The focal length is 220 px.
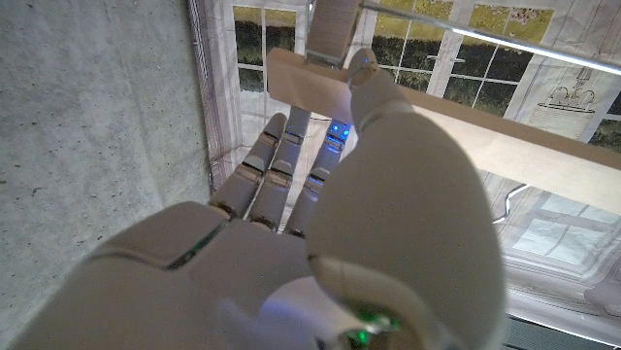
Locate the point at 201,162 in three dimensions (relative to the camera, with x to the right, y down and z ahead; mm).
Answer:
(-427, -69, 813)

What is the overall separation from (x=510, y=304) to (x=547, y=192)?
0.420 metres

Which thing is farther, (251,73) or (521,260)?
(521,260)

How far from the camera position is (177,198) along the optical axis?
0.723 meters

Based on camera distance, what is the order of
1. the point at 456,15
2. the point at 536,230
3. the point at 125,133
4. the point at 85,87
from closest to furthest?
the point at 85,87 → the point at 456,15 → the point at 125,133 → the point at 536,230

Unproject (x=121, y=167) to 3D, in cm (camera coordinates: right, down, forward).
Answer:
(-46.2, -3.3, 51.7)

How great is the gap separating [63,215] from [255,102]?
0.480 metres

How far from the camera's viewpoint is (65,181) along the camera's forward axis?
414 millimetres

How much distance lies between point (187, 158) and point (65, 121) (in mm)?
340

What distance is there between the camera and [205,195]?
0.876 meters

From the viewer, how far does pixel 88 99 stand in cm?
42.7

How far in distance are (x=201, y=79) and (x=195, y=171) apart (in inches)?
11.90

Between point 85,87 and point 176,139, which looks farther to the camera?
point 176,139

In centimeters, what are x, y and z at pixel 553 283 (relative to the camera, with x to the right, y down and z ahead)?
(76.5, 29.8, 69.1)

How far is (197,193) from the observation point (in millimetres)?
826

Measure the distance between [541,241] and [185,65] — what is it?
1.165 m

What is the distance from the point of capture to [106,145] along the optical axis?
0.474m

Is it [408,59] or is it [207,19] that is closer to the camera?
[408,59]

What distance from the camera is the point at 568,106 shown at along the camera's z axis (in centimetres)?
48.9

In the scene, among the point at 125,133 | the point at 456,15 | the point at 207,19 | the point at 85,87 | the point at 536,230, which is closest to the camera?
the point at 85,87

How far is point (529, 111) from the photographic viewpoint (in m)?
0.509

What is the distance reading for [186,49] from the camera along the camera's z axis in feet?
2.100

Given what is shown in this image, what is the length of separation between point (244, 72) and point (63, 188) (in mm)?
458
